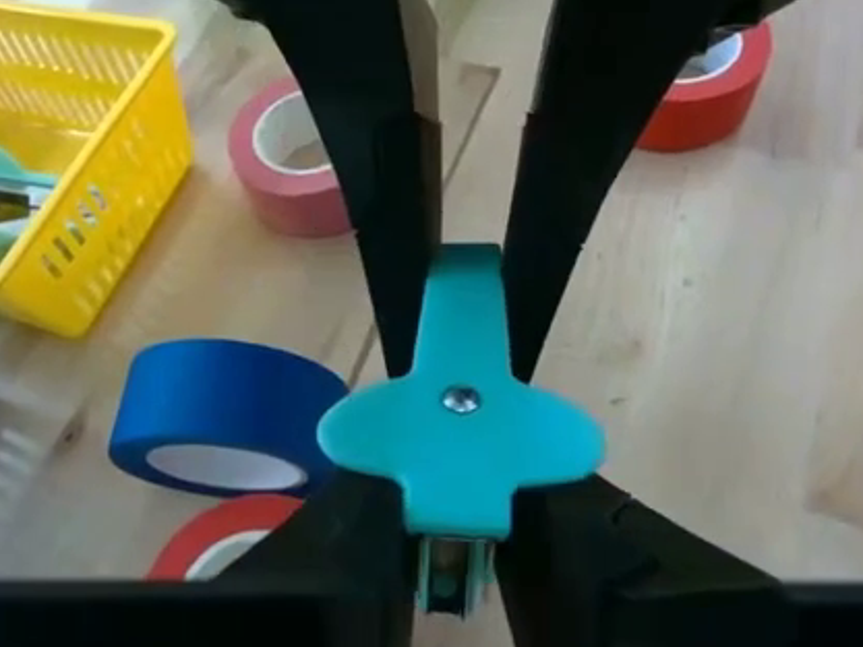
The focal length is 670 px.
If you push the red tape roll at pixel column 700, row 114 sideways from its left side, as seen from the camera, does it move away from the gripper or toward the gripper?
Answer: away from the gripper
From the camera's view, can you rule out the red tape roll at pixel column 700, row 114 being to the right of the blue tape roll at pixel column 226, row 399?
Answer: no
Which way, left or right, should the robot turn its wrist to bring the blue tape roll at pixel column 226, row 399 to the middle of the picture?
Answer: left
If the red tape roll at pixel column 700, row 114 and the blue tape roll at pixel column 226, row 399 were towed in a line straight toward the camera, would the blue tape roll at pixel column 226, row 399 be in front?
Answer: yes
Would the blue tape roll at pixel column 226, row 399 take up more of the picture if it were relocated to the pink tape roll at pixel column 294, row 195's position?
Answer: no
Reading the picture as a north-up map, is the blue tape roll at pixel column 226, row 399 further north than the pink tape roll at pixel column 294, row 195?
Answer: no
